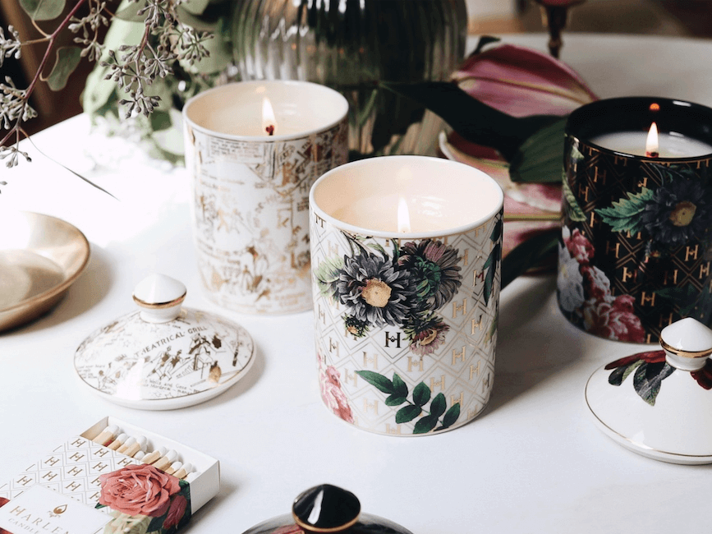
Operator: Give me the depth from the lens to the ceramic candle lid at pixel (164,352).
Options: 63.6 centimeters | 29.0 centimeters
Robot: 63.6 centimeters
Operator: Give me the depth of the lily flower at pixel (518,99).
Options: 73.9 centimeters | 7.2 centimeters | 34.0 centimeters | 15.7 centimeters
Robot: 73.9 centimeters
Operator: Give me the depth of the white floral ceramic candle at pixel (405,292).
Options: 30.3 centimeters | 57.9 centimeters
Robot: 57.9 centimeters
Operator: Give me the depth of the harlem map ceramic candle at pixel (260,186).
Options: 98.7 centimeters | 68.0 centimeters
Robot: 68.0 centimeters
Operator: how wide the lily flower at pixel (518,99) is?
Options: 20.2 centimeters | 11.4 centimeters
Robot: 11.4 centimeters
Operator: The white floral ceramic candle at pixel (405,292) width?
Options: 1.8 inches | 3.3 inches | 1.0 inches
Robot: 3.3 inches
